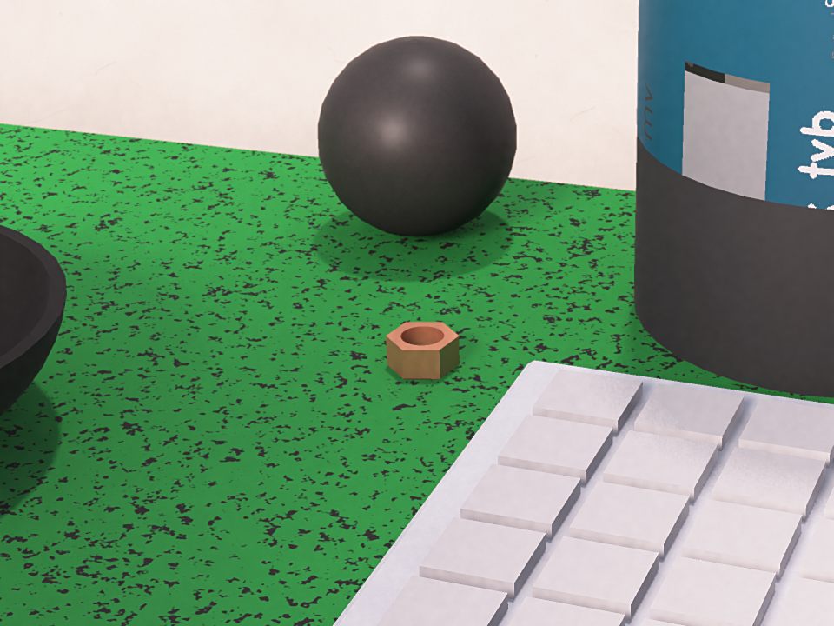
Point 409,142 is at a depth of 19.5 inches.
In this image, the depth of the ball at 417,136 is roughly 19.5 inches.
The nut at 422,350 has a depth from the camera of 17.9 inches.
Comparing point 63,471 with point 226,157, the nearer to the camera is point 63,471.
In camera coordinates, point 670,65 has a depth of 17.4 inches.
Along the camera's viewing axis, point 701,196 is 17.5 inches out.
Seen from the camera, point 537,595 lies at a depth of 14.0 inches.
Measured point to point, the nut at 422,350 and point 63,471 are 3.0 inches apart.
